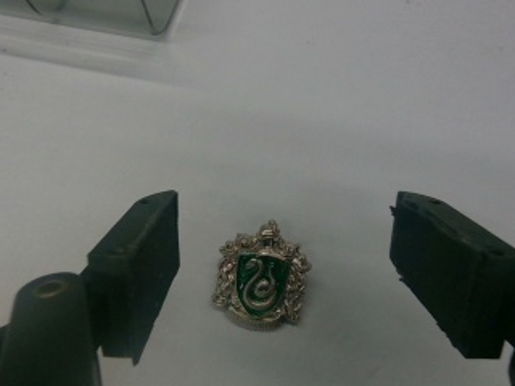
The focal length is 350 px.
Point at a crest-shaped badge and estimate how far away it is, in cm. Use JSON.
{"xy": [264, 267], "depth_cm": 12.6}
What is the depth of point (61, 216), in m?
0.15
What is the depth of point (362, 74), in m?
0.17
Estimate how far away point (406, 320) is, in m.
0.13
